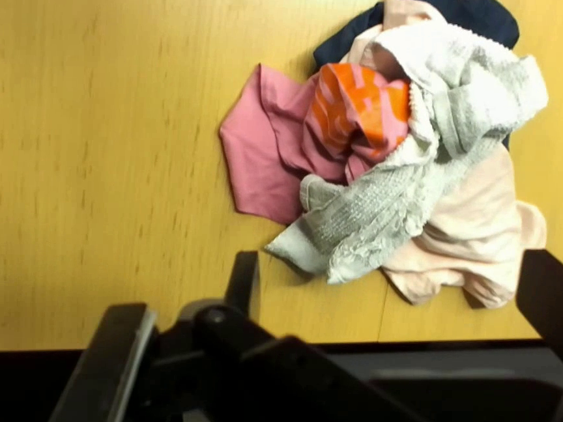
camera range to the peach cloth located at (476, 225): 20.3 inches
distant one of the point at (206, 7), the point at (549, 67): the point at (549, 67)
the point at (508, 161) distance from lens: 19.4 inches
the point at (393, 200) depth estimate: 16.9 inches
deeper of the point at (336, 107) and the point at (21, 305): the point at (21, 305)
